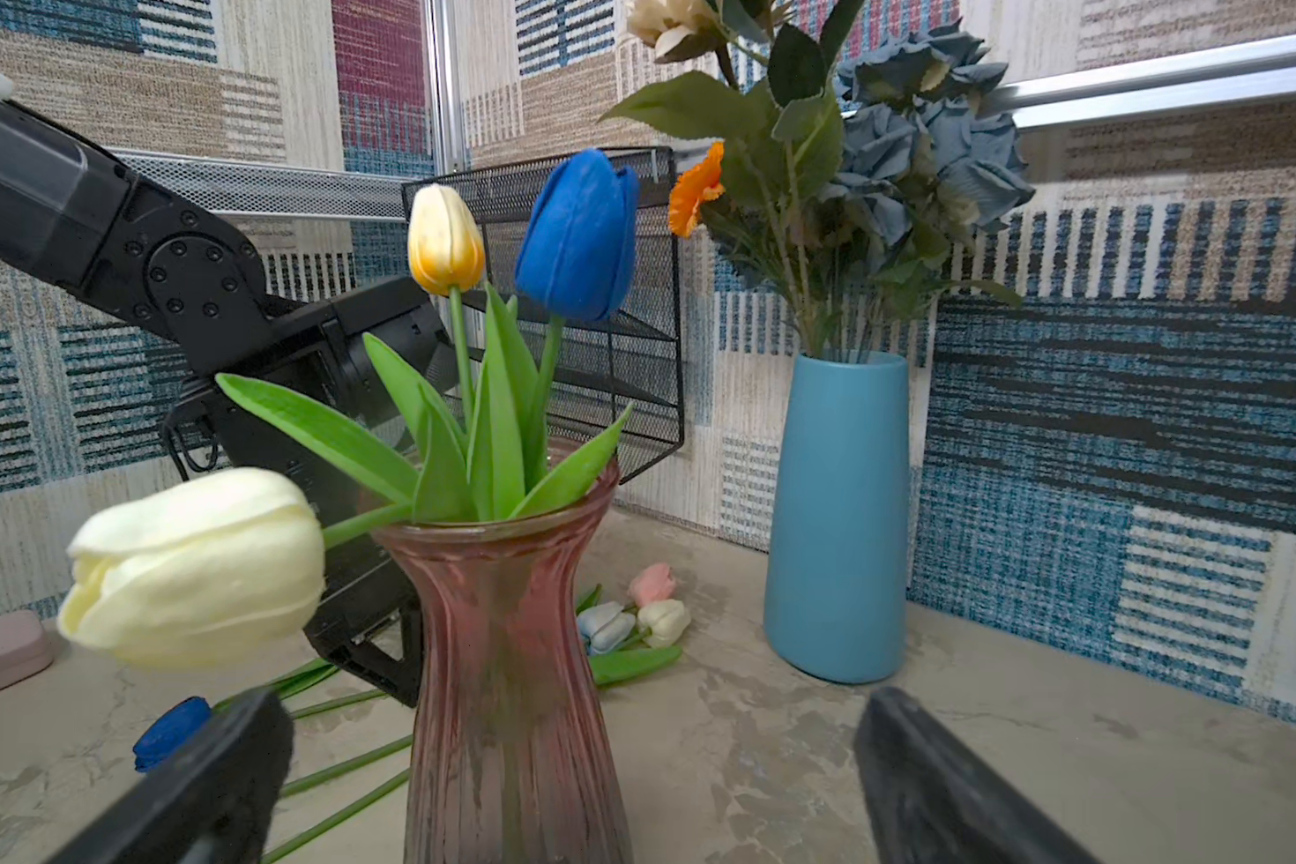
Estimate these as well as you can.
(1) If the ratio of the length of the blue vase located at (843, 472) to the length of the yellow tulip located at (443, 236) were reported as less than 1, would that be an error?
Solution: yes
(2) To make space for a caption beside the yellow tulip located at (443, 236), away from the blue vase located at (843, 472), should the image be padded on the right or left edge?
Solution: left
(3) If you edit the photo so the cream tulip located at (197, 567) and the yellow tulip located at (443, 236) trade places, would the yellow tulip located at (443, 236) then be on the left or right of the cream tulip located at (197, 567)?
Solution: left
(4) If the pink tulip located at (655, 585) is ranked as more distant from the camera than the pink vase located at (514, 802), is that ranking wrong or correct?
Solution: correct
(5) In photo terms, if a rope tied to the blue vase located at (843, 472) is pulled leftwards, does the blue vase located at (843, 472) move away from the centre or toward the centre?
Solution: toward the centre
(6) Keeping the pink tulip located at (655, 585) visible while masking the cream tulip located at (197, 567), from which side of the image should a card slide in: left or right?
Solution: left
